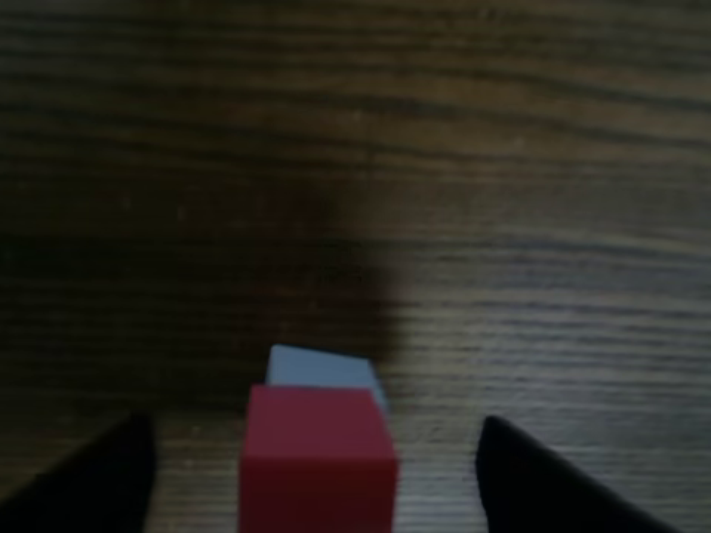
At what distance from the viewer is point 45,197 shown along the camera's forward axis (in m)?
0.109

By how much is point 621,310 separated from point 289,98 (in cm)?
10.5

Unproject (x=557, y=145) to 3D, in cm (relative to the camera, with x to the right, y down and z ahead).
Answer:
(5.1, -3.1, 12.7)

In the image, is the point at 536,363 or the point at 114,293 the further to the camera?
the point at 536,363

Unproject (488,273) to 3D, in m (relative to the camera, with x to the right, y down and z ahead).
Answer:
(0.034, 0.002, 0.130)

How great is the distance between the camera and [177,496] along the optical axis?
126 millimetres

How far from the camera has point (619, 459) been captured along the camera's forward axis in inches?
5.74

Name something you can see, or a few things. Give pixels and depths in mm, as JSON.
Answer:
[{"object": "red cube", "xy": [319, 459], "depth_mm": 71}, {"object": "pale cube", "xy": [320, 367], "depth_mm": 118}]

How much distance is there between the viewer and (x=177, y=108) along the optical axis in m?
0.111

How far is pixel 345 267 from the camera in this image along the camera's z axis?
0.123m

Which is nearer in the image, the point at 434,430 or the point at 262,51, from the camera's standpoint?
the point at 262,51

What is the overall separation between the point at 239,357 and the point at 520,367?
0.076 meters

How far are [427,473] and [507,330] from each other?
4.6cm

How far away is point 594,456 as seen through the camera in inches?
5.69

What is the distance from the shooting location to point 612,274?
5.33 inches

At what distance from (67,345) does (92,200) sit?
0.038 m

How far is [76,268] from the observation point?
0.369 ft
